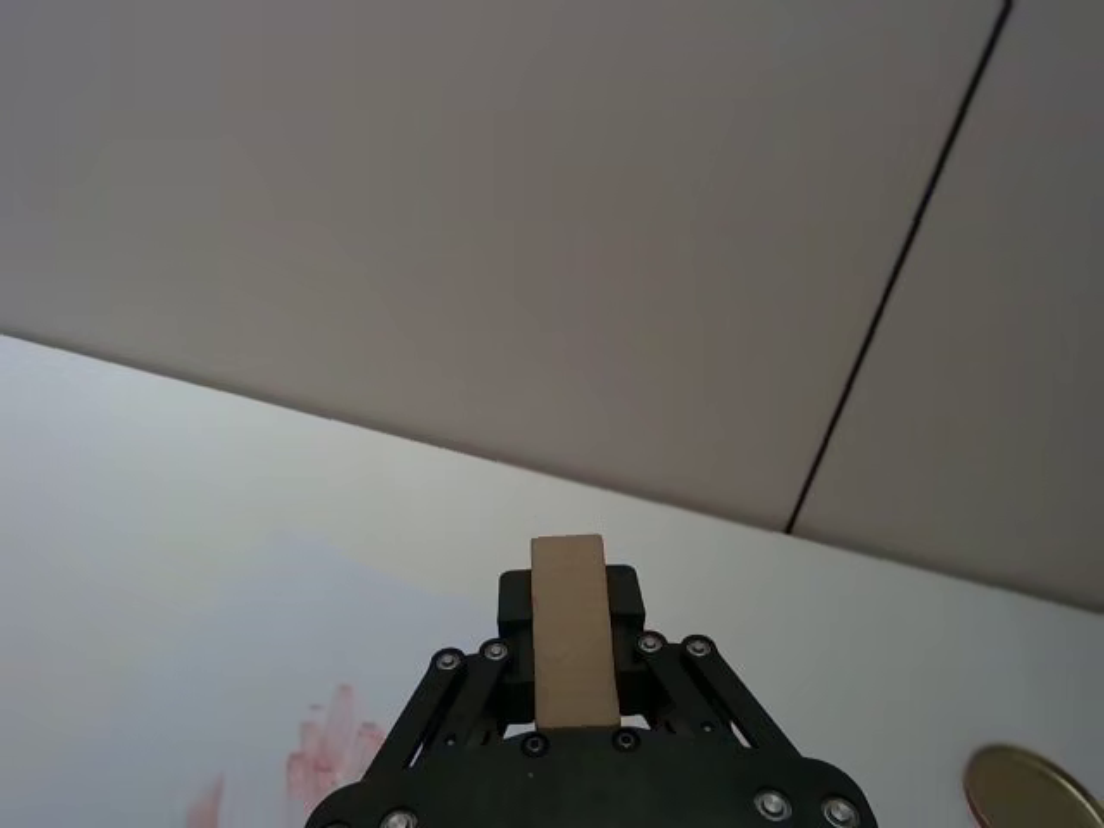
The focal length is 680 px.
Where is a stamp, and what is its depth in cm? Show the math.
Pixel: (570, 633)
Endpoints: (534, 633), (612, 629)
Size in the image = sqrt((612 - 534)**2 + (633 - 629)**2) = 78 px
Actual size ~ 1.7 cm
Distance = focal length * actual size / size in the image = 680 * 1.7 / 78 = 14.8 cm
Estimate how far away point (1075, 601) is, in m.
0.42
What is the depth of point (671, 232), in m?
0.37
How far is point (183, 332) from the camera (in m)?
0.50
